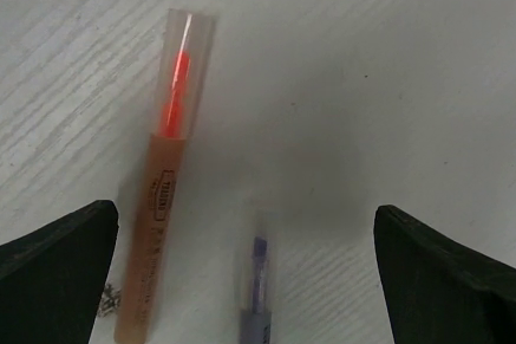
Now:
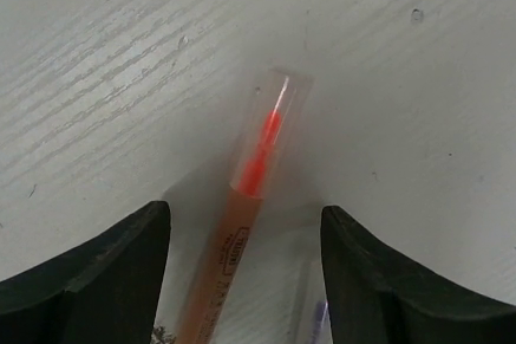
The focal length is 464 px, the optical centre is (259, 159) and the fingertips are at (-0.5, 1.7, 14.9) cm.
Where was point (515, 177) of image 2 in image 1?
[433, 92]
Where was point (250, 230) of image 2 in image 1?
[176, 173]
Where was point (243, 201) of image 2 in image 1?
[164, 144]
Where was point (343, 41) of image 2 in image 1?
out of view
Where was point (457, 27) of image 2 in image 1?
out of view
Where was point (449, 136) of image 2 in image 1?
[362, 58]
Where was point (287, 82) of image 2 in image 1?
[190, 19]
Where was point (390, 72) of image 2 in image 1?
[293, 0]
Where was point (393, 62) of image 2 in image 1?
out of view
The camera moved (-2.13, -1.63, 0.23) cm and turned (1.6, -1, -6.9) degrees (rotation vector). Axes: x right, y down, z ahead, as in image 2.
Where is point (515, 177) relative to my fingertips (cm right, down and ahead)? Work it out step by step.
Match in image 1: (433, 92)
Lens distortion: small
Without the rotation = (433, 92) rotated by (-1.6, 1, 6.9) degrees = (448, 127)
Shift in x = 448 − 515 = -67 px
Pixels from centre = 448 − 259 = 189 px
Depth = (focal length × move right − pixels from centre × move ahead) ÷ shift = (464 × (-2.13) − 189 × 0.23) ÷ (-67) = (-988.32 − 43.47) ÷ (-67) = -1031.79 ÷ (-67) = 15.4 cm
Right of the camera = (x − centre x) × depth ÷ focal length = (515 − 259) × 15.4 ÷ 464 = 8.5 cm
Down from the camera = (y − centre y) × depth ÷ focal length = (177 − 159) × 15.4 ÷ 464 = 0.6 cm
From the fingertips = (right, down, depth) − fingertips = (8.5, 0.6, 15.4) − (-0.5, 1.7, 14.9) = (9.0, -1.1, 0.5) cm
Between the fingers? no
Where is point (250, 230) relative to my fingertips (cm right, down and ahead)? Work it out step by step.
Match in image 1: (176, 173)
Lens distortion: small
Without the rotation = (176, 173) rotated by (-1.6, 1, 6.9) degrees = (182, 176)
Shift in x = 182 − 250 = -68 px
Pixels from centre = 182 − 259 = -77 px
Depth = (focal length × move right − pixels from centre × move ahead) ÷ shift = (464 × (-2.13) − (-77) × 0.23) ÷ (-68) = (-988.32 − (-17.71)) ÷ (-68) = -970.61 ÷ (-68) = 14.3 cm
Right of the camera = (x − centre x) × depth ÷ focal length = (250 − 259) × 14.3 ÷ 464 = -0.3 cm
Down from the camera = (y − centre y) × depth ÷ focal length = (230 − 159) × 14.3 ÷ 464 = 2.2 cm
From the fingertips = (right, down, depth) − fingertips = (-0.3, 2.2, 14.3) − (-0.5, 1.7, 14.9) = (0.2, 0.5, -0.6) cm
Between the fingers? yes
